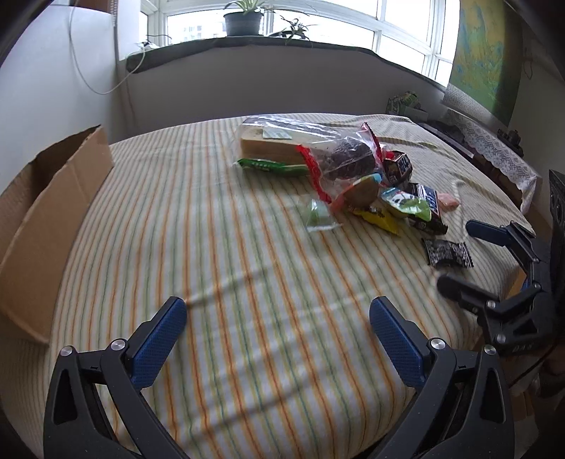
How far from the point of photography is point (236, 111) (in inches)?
26.13

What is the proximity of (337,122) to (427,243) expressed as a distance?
27.7 cm

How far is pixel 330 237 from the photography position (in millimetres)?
151

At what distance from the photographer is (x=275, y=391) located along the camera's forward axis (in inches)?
3.22

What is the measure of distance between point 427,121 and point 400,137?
824 mm

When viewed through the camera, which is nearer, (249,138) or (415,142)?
(249,138)

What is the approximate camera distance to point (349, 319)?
0.109 metres

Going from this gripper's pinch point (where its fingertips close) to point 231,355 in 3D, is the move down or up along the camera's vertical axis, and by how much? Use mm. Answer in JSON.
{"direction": "down", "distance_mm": 24}

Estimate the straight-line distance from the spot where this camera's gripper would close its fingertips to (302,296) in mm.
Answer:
18

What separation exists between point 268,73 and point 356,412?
2.705 ft

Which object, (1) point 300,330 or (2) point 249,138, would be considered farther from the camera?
(2) point 249,138

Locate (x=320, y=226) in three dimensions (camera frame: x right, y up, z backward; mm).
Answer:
(31, 6, -157)

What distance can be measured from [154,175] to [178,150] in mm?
55

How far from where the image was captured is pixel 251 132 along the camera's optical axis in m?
0.207

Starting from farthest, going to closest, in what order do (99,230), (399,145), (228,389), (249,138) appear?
(399,145) > (249,138) > (99,230) > (228,389)

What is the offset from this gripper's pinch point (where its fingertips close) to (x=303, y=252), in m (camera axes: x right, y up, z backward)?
(0.017, 0.023, -0.009)

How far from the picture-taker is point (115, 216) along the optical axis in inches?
6.12

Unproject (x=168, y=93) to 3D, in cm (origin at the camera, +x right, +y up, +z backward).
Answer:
(-36.3, 46.9, -54.2)

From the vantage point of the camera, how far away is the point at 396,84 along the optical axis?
0.705 m

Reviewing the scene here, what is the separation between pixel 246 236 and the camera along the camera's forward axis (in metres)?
0.147

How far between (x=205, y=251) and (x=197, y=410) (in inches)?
3.79

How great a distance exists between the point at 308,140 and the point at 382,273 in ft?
0.454

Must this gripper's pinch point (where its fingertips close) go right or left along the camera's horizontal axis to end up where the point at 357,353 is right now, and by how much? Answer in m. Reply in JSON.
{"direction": "right", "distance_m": 0.041}

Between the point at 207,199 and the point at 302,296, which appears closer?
the point at 302,296

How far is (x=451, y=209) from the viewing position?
7.45 inches

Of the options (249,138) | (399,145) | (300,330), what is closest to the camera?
(300,330)

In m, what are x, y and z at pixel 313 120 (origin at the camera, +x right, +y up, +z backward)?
(0.059, 0.195, -0.329)
